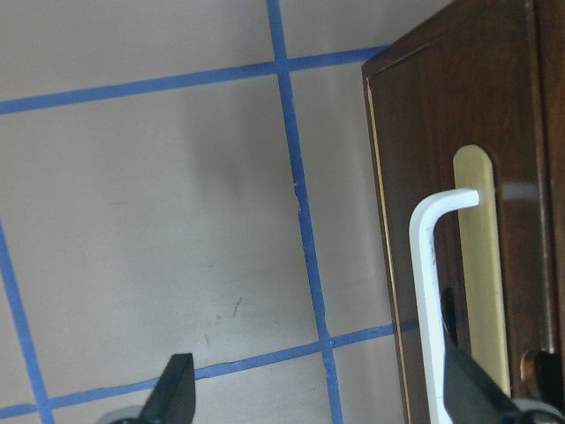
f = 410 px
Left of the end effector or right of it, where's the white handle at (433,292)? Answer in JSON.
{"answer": "right"}
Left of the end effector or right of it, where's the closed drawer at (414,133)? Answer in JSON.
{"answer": "right"}
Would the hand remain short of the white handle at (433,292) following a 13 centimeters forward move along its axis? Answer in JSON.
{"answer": false}
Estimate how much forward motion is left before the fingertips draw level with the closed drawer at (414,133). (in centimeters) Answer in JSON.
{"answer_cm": 11}
